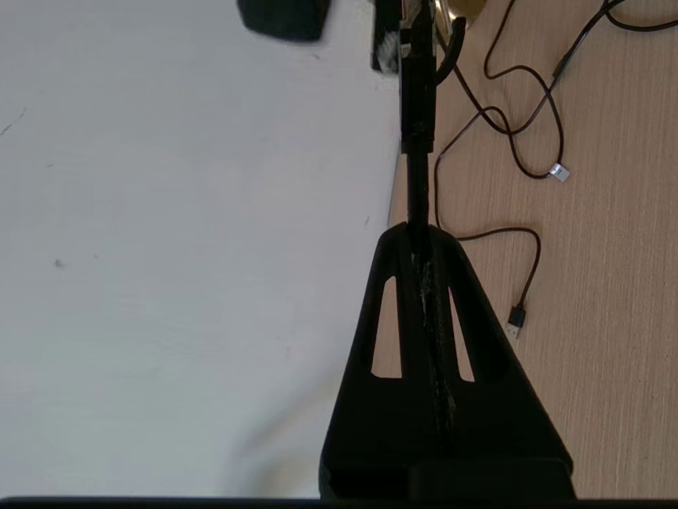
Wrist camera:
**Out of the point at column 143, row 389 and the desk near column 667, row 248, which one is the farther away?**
The point at column 143, row 389, I'd say.

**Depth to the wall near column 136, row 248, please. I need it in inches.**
Looks like 16 inches.

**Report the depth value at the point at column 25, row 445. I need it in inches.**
Around 14 inches.

